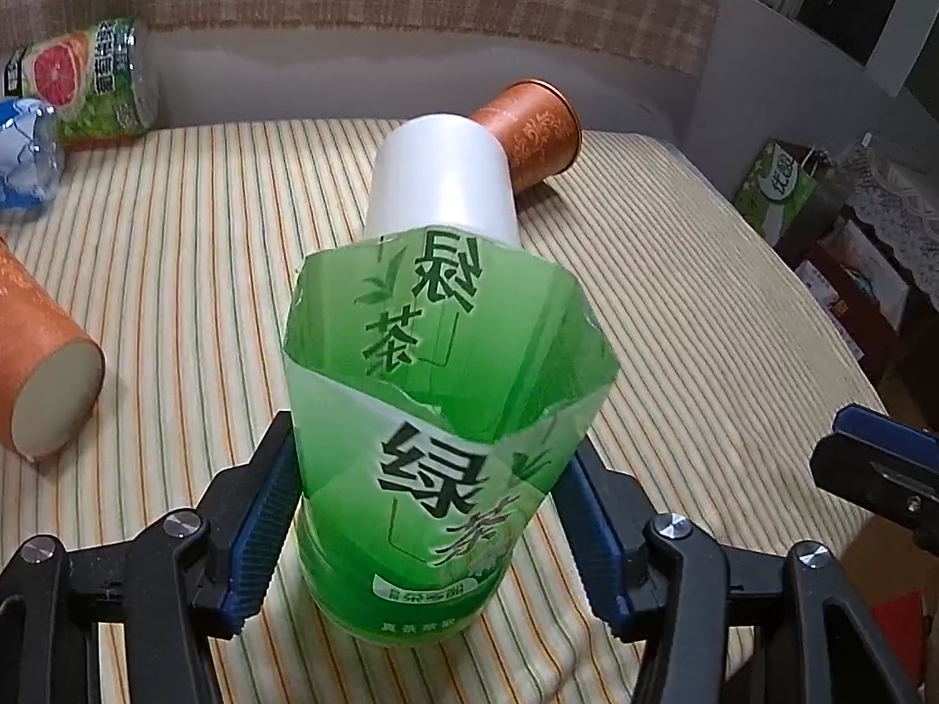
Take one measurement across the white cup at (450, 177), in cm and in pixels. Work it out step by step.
Physical size ≈ 6.4 cm
Edges: (372, 174), (510, 181)
Apparent size = √((510 − 372)² + (181 − 174)²) = 138 px
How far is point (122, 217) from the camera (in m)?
0.25
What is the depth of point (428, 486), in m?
0.08
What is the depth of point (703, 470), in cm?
21.7
